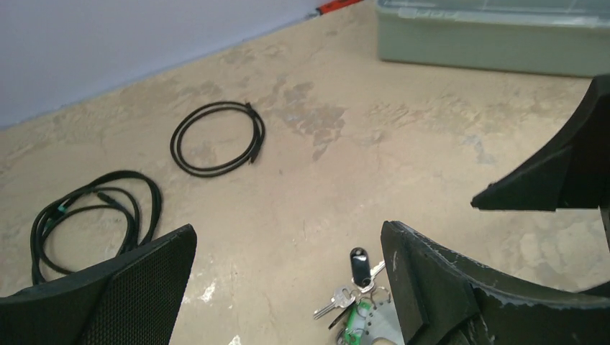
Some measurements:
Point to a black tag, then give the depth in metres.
[359, 263], 0.38 metres
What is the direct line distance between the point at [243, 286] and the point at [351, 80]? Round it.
0.39 metres
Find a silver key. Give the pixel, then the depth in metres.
[334, 302], 0.37 metres
